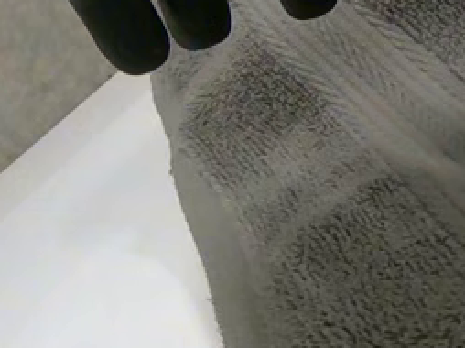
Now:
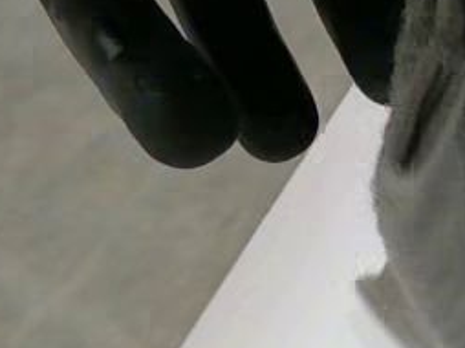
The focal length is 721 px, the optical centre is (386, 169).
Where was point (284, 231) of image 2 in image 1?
[96, 110]
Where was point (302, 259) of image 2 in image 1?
[94, 139]
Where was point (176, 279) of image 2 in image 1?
out of view
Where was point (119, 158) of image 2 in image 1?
out of view
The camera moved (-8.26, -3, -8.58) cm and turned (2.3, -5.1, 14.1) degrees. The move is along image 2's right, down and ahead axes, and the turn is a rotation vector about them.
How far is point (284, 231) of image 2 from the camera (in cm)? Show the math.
Match in image 1: (96, 110)
Lens distortion: small
Corrected for the turn = (96, 110) rotated by (-2.3, 5.1, -14.1) degrees = (166, 203)
Disparity in x = 166 − 284 = -118 px
Pixels from centre = 166 − 386 = -220 px
Depth = (focal length × move right − pixels from centre × move ahead) ÷ disparity = (721 × (-8.26) − (-220) × (-8.58)) ÷ (-118) = (-5955.46 − 1887.6) ÷ (-118) = -7843.06 ÷ (-118) = 66.5 cm
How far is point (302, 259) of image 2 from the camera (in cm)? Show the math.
Match in image 1: (94, 139)
Lens distortion: small
Corrected for the turn = (94, 139) rotated by (-2.3, 5.1, -14.1) degrees = (170, 230)
Disparity in x = 170 − 302 = -132 px
Pixels from centre = 170 − 386 = -216 px
Depth = (focal length × move right − pixels from centre × move ahead) ÷ disparity = (721 × (-8.26) − (-216) × (-8.58)) ÷ (-132) = (-5955.46 − 1853.28) ÷ (-132) = -7808.74 ÷ (-132) = 59.2 cm
